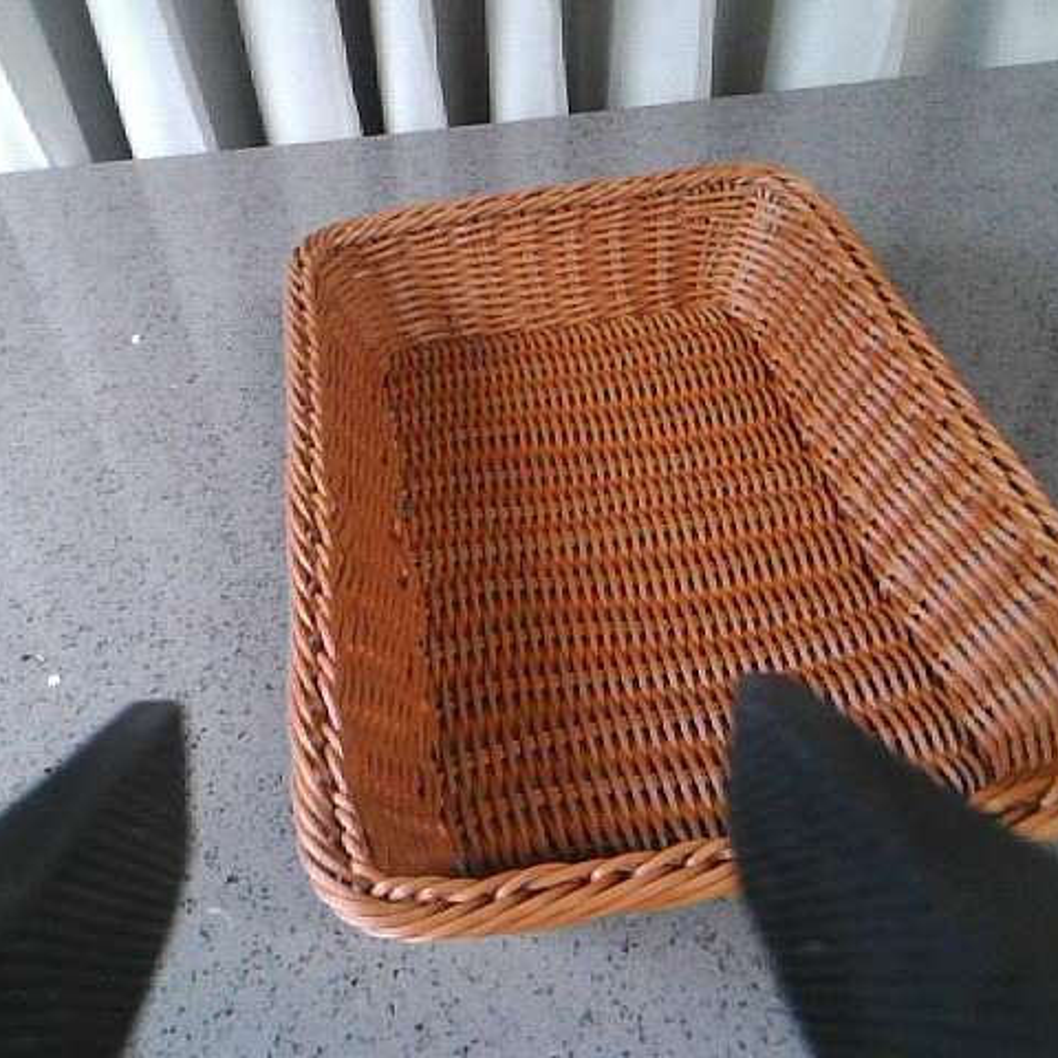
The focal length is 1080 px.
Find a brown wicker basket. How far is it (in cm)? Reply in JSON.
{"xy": [364, 574], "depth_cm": 36.9}
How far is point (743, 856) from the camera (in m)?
0.110
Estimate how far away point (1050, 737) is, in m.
0.319
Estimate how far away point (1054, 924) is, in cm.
7.0
